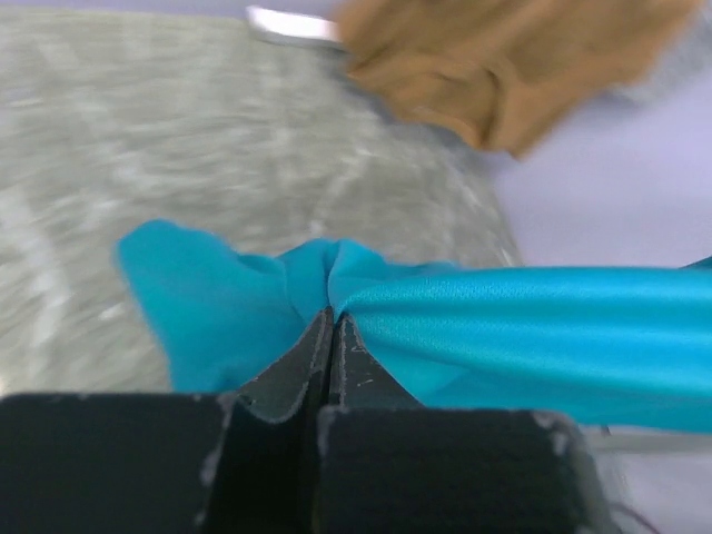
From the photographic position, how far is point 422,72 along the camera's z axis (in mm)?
499

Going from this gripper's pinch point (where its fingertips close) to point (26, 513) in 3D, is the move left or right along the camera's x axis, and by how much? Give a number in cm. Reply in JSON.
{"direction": "left", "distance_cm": 1.6}

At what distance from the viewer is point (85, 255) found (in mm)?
367

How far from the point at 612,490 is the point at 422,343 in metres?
0.798

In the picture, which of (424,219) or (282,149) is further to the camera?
(424,219)

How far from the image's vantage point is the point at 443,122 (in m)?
0.573

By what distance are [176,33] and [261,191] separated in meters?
0.192

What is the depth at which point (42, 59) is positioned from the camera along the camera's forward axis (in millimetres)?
383

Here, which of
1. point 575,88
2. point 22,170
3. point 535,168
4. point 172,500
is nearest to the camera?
point 172,500

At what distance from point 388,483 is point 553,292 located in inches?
6.05

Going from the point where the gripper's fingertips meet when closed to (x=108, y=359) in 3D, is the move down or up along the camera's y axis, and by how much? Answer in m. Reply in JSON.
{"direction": "down", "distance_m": 0.057}

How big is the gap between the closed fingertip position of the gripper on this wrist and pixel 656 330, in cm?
12.3

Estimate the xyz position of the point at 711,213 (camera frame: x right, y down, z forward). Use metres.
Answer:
(0.460, -0.073, 0.555)

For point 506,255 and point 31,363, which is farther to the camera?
point 506,255

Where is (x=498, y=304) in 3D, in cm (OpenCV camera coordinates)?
(5.5, 1.3, 16.4)

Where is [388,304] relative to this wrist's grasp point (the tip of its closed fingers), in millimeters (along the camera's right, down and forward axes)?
(19, -5, 11)

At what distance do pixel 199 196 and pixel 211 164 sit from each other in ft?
0.133

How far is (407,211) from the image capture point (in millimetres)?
603

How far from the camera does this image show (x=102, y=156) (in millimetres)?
393

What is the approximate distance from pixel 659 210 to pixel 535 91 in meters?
0.262

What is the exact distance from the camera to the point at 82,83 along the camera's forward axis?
0.398 m

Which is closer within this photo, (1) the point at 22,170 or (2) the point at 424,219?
(1) the point at 22,170

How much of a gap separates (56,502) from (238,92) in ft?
1.714

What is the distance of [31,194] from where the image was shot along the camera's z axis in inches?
13.96

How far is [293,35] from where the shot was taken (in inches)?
20.97

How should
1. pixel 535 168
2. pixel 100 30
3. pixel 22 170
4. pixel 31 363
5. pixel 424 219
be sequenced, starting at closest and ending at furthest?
pixel 31 363 → pixel 22 170 → pixel 100 30 → pixel 424 219 → pixel 535 168

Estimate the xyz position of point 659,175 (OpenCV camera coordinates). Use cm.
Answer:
(41.2, -12.8, 58.3)
